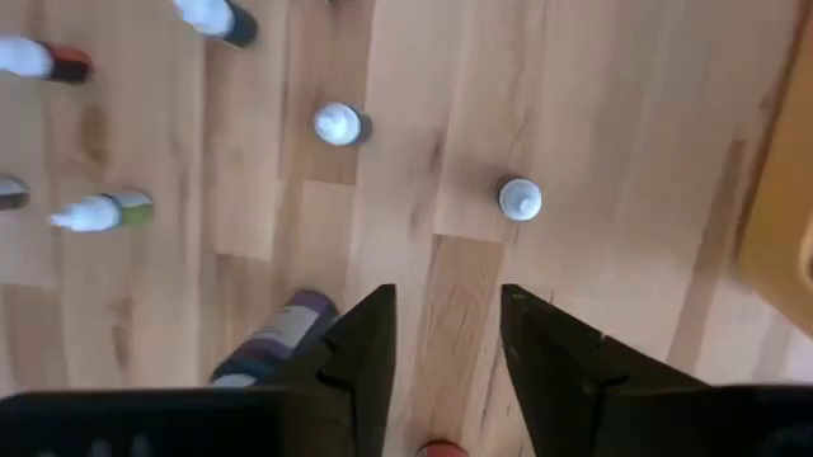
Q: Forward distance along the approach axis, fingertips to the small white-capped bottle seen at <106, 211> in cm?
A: ~9.8 cm.
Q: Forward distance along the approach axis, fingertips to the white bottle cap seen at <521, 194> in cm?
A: ~7.1 cm.
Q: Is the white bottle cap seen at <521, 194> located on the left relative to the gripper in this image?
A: Nope.
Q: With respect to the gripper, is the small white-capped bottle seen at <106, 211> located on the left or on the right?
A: Left.
